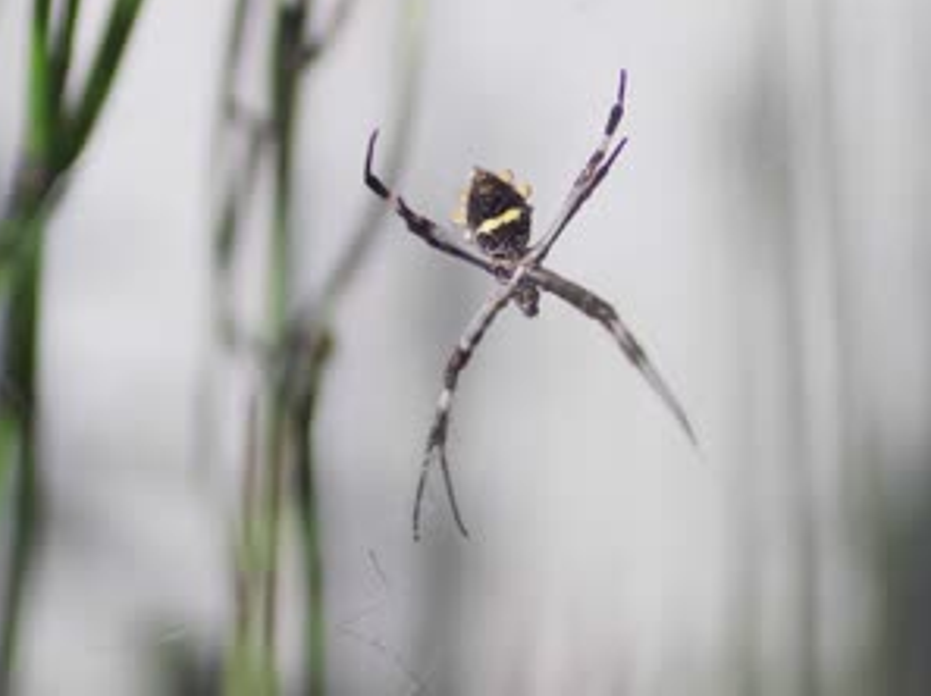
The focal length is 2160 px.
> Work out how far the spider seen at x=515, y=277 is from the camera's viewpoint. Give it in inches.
8.5 in from the camera.
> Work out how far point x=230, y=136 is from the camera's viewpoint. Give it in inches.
8.8 in from the camera.
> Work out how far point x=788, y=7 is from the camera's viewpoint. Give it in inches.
9.2 in from the camera.
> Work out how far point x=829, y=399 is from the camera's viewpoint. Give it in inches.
9.8 in from the camera.
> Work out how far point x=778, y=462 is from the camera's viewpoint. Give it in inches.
9.7 in from the camera.
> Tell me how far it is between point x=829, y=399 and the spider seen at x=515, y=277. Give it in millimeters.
Roughly 50 mm in a straight line.
